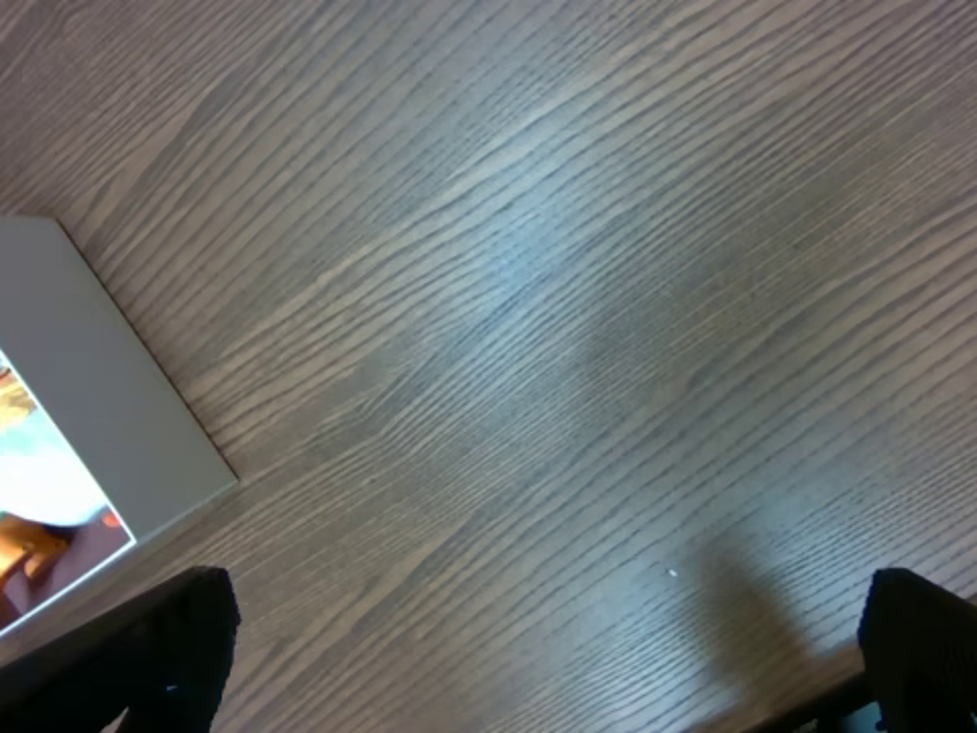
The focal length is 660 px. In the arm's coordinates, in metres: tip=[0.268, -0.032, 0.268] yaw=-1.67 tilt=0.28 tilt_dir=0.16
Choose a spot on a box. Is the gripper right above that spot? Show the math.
Box: at (39, 322)
Spot straight below the gripper: (577, 347)
Offset right in the picture ≈ -0.273 m
Offset up in the picture ≈ 0.015 m
Picture right, in the arm's axes = (cos(yaw), sin(yaw)) = (cos(-1.67), sin(-1.67)) = (-0.099, -0.995)
Picture up, in the arm's axes = (-sin(yaw), cos(yaw)) = (0.995, -0.099)
Move = offset right · picture right + offset up · picture up = -0.273 · (-0.099, -0.995) + 0.015 · (0.995, -0.099) = (0.042, 0.270) m
New position = tip + move = (0.268, -0.032) + (0.042, 0.270) = (0.310, 0.238) m
Distance to move = √(0.042² + 0.270²) = 0.273 m
Lined up (within 0.02 m)? 0.273 ≥ 0.02, so no
